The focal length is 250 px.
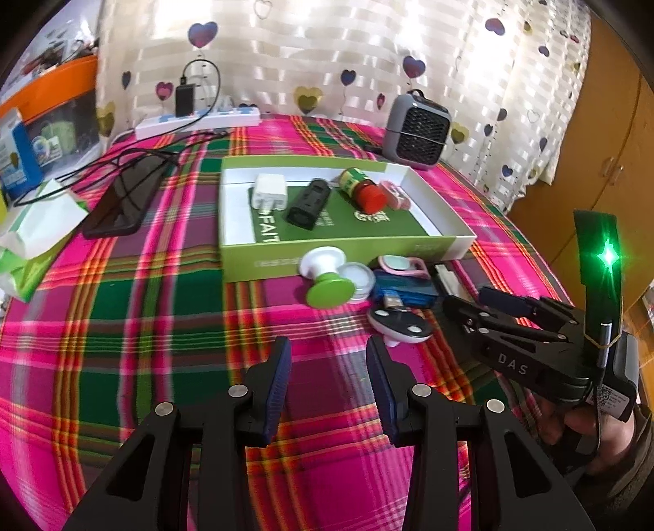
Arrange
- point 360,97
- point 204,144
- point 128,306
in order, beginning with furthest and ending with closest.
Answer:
point 360,97
point 204,144
point 128,306

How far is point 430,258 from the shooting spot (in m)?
0.229

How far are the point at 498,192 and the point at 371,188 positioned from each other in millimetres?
894

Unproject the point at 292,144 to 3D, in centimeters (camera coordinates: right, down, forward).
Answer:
(-5.5, -21.6, 36.6)

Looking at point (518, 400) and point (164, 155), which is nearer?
point (518, 400)

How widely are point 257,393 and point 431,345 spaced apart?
5.52 inches

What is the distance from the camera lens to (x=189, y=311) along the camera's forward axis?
0.494 ft

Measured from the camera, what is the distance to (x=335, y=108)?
1.693ft

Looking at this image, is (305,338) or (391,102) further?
(391,102)

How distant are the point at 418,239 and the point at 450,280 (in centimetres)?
5.6

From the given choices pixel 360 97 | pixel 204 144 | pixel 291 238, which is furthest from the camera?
pixel 360 97

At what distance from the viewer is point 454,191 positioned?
15.34 inches

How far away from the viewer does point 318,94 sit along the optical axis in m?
0.477

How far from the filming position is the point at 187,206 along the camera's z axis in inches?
8.62

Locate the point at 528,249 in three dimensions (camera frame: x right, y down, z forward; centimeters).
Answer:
(34.8, -4.9, 33.1)

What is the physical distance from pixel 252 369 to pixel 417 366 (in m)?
0.117

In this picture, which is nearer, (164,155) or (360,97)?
(164,155)

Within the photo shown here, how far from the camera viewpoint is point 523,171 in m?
0.684

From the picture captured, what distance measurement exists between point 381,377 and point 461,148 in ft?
2.788

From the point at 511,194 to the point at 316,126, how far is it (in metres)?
0.822

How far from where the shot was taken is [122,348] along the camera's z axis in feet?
0.393

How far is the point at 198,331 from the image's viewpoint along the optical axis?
0.470 feet

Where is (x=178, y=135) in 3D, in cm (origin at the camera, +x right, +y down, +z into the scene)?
(-26.8, -25.8, 34.5)
